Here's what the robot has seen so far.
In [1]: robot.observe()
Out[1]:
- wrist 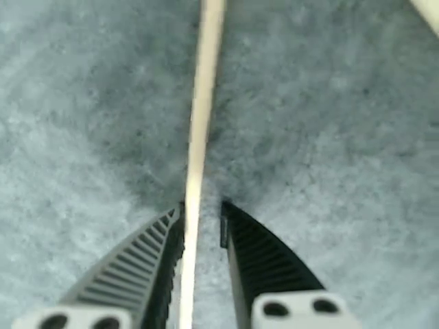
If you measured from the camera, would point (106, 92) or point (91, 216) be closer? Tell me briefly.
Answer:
Going with point (106, 92).
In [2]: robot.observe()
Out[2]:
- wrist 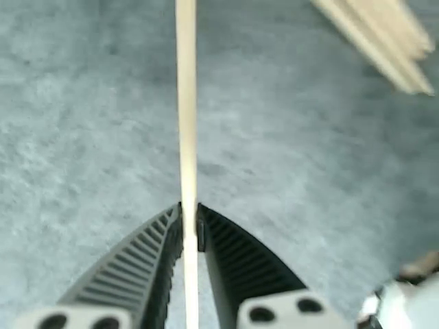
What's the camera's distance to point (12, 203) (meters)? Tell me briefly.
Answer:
Approximately 0.160 m.
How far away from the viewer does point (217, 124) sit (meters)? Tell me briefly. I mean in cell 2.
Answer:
About 0.153 m.
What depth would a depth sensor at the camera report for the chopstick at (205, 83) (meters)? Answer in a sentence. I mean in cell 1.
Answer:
That's 0.103 m.
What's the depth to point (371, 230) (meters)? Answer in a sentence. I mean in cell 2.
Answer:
It's roughly 0.199 m from the lens.
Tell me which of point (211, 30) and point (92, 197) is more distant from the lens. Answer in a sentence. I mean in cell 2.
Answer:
Point (92, 197), it's more distant.
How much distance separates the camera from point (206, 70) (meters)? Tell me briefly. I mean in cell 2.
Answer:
Estimated at 0.140 m.
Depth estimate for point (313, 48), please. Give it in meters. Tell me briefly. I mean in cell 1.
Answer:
About 0.098 m.
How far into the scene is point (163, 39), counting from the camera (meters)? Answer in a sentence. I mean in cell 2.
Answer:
The depth is 0.134 m.
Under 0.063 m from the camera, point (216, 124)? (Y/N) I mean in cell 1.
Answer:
N.
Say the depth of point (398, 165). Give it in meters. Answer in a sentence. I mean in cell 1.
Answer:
The depth is 0.114 m.
